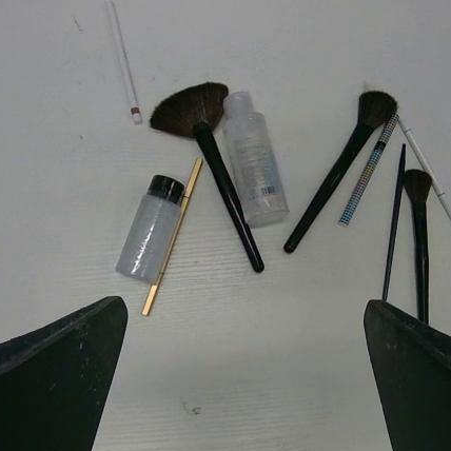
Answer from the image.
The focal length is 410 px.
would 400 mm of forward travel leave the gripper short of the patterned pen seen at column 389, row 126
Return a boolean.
False
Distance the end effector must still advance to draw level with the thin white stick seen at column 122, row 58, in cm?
31.4 cm
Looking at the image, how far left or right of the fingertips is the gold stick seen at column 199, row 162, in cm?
Left 5.3 cm
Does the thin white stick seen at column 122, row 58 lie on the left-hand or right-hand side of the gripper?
Left
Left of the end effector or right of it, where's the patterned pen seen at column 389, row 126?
Right
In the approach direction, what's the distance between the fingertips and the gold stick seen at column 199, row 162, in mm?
231 mm
